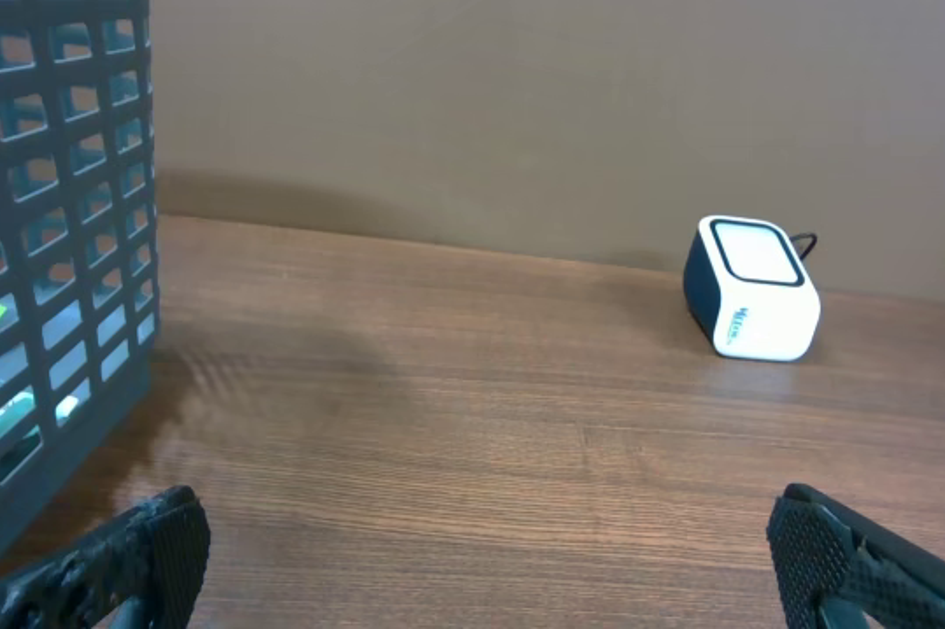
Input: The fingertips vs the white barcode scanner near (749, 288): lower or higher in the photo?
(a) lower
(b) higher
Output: (a) lower
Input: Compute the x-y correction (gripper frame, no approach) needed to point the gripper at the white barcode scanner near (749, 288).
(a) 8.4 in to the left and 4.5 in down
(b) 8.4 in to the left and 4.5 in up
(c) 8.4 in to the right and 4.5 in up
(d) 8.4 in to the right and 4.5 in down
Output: (d) 8.4 in to the right and 4.5 in down
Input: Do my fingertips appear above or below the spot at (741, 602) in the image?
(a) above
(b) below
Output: (a) above
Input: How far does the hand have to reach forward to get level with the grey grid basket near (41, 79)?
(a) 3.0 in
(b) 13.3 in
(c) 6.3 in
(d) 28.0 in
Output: (c) 6.3 in
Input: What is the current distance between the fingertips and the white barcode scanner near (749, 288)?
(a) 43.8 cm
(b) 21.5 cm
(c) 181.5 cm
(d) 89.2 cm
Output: (a) 43.8 cm
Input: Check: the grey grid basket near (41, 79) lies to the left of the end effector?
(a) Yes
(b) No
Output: (a) Yes
